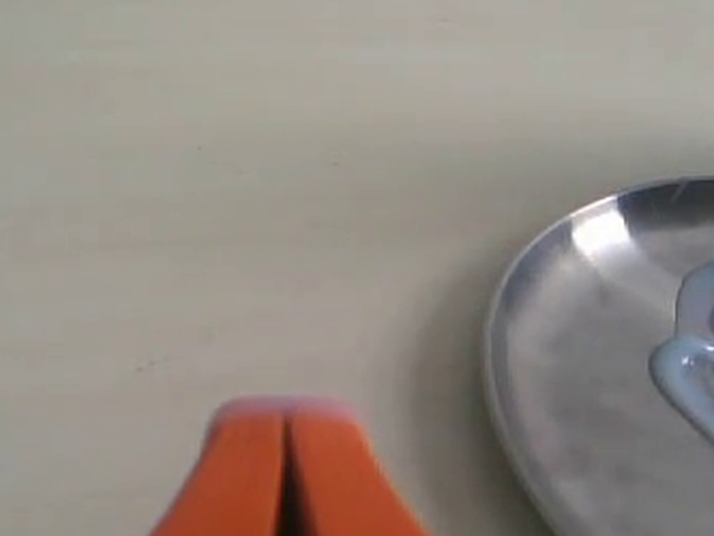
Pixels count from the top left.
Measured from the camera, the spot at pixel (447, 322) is 39.4 cm away.
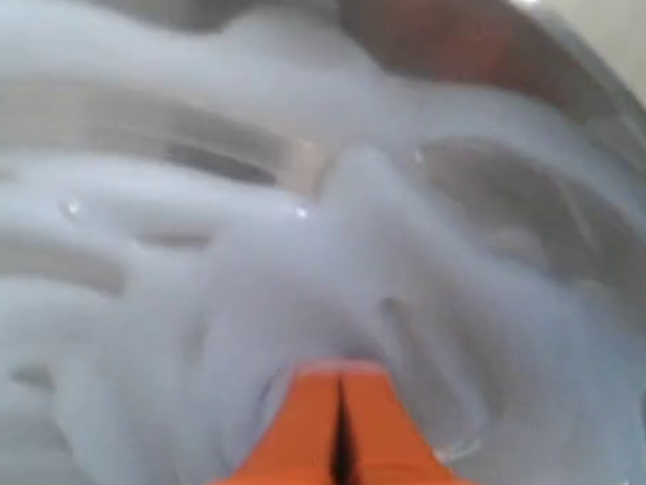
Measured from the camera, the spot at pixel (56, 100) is 10.7 cm away.
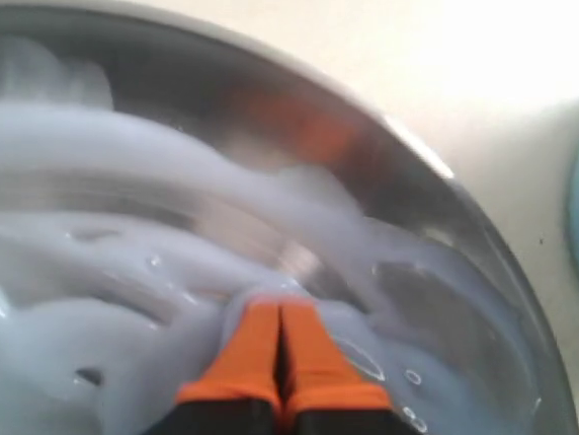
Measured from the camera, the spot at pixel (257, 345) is 9.3 cm away.
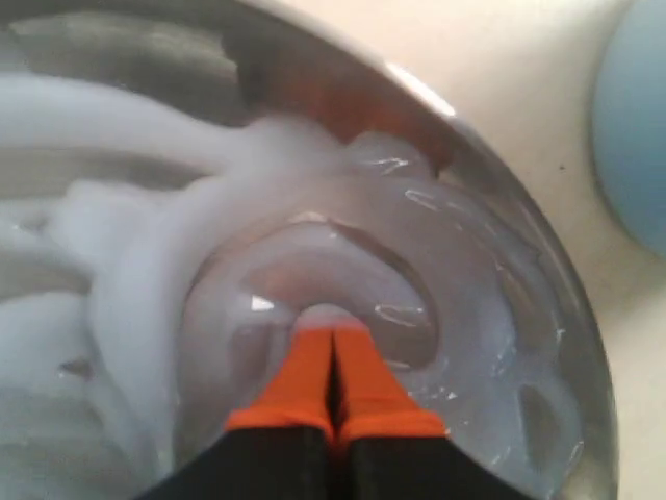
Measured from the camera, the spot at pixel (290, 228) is 11.7 cm away.
